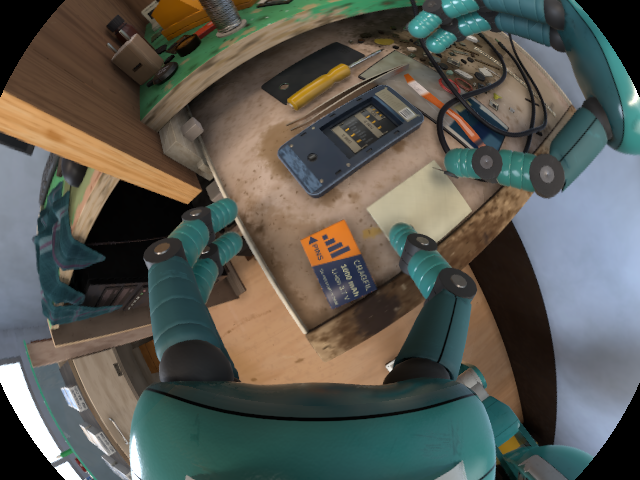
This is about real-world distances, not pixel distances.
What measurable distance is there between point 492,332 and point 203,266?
4.467 ft

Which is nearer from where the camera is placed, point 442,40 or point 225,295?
point 442,40

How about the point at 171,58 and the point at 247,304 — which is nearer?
the point at 171,58

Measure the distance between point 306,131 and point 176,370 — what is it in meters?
0.160

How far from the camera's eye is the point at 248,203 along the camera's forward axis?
0.160 meters

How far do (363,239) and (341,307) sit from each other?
5.0cm

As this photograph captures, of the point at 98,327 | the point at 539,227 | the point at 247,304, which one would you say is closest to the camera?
the point at 98,327

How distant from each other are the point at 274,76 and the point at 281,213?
0.499 ft

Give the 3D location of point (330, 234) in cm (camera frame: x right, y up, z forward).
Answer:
(0.7, 0.4, 14.3)

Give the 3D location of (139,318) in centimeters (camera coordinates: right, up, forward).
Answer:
(-52.4, -22.8, 42.4)

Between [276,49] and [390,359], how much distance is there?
1.177 metres

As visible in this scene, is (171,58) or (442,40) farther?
(171,58)

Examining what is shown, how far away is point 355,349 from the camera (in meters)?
0.935

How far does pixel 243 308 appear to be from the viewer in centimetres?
103.1

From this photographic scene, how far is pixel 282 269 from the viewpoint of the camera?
0.151 meters

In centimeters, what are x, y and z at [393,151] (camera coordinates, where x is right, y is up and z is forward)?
(5.7, 6.9, 14.8)

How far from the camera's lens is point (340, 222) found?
143mm

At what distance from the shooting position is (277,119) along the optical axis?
6.49 inches

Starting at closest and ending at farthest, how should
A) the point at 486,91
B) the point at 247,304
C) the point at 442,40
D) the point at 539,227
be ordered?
the point at 442,40 < the point at 486,91 < the point at 539,227 < the point at 247,304

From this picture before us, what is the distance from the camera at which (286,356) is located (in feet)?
3.202

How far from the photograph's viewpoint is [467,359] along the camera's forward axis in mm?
835

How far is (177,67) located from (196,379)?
0.214m

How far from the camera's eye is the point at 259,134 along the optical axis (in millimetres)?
166
